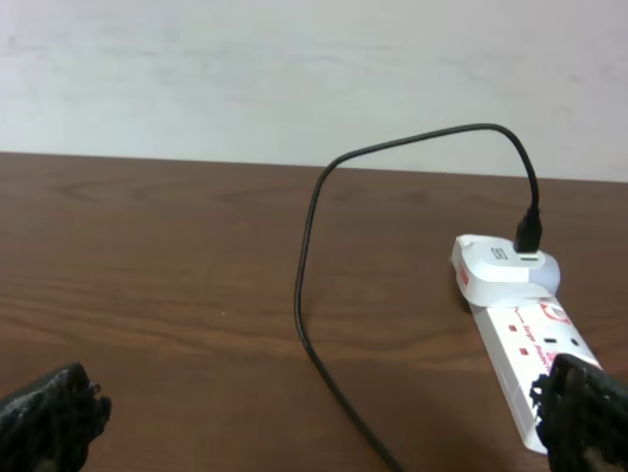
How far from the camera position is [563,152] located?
598mm

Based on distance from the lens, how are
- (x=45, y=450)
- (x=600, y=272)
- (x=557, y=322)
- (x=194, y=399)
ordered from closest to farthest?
(x=45, y=450) < (x=194, y=399) < (x=557, y=322) < (x=600, y=272)

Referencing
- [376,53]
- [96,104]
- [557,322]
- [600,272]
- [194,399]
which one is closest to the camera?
[194,399]

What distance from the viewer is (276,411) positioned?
0.276m

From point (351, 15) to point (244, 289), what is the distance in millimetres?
353

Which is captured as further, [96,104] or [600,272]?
[96,104]

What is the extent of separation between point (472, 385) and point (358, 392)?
0.078 meters

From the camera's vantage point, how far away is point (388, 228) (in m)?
0.470

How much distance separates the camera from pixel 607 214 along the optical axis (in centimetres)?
52.4

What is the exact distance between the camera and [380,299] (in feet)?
1.231

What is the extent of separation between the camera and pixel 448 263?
425 millimetres

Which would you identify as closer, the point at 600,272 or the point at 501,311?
the point at 501,311

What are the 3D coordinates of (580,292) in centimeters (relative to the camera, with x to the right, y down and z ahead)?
(23.4, 4.9, 39.6)

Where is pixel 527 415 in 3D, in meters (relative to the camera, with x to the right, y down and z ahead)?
(0.126, 0.106, 0.266)

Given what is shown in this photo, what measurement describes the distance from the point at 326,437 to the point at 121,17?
1.742ft

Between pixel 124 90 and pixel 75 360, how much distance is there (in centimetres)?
40.1

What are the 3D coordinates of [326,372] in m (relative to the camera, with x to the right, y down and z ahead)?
(0.008, 0.092, 0.304)

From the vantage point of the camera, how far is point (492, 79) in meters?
0.556

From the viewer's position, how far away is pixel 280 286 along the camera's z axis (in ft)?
1.254

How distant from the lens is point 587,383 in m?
0.080

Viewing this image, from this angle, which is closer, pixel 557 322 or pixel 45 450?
pixel 45 450

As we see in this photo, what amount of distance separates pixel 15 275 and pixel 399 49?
47.3 centimetres

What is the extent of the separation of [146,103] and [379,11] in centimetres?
31.7
